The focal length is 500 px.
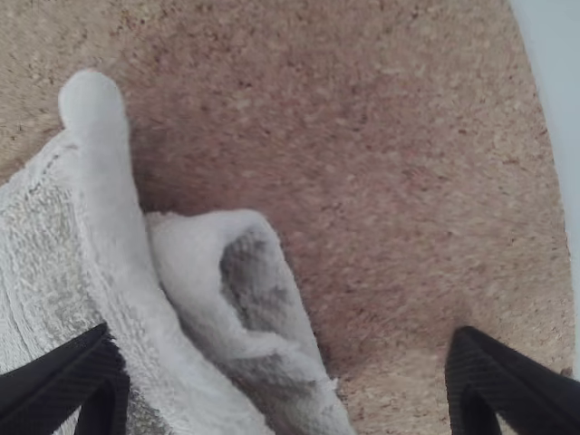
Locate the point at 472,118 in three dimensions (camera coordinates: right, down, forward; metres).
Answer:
(0.034, -0.021, 0.089)

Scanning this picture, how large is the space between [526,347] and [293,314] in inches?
2.09

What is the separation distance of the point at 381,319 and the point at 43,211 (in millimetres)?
77

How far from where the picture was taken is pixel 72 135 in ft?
0.28

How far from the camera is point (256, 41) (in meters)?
0.09

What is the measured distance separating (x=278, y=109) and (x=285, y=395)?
58 millimetres

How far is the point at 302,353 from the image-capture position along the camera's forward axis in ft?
0.32

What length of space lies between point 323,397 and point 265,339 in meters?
0.02

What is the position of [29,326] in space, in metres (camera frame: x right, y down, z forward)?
(-0.065, 0.024, 0.103)

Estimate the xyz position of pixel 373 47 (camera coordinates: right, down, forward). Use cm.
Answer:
(1.5, -3.5, 8.9)

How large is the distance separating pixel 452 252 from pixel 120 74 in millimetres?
78

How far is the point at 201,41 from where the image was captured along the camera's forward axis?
0.304 feet

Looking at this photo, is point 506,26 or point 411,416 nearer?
point 506,26

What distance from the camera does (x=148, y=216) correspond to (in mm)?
96

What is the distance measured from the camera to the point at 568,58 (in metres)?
0.08

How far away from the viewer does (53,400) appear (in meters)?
0.06

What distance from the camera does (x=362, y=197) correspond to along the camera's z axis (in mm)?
96

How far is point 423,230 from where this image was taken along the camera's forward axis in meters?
0.10

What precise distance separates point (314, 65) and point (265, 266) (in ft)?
0.13
